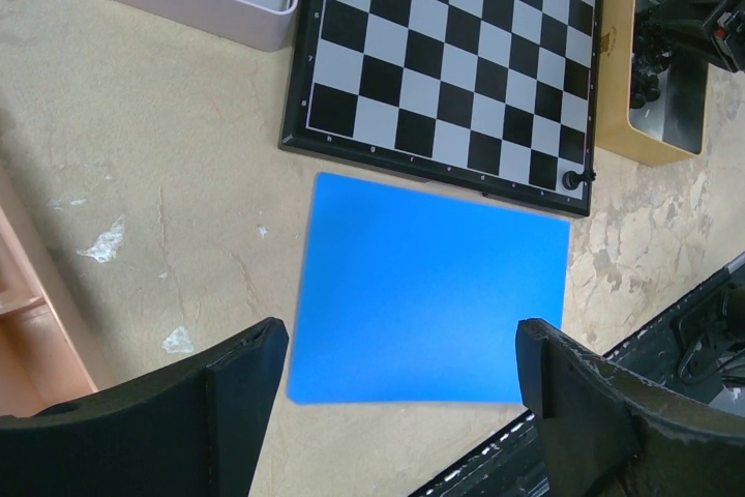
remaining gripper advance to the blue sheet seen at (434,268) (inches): 5.7
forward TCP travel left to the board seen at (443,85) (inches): 9.8
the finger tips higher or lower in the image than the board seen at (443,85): lower
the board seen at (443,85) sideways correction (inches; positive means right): 0.7
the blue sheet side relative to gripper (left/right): right
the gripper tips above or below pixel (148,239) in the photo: below
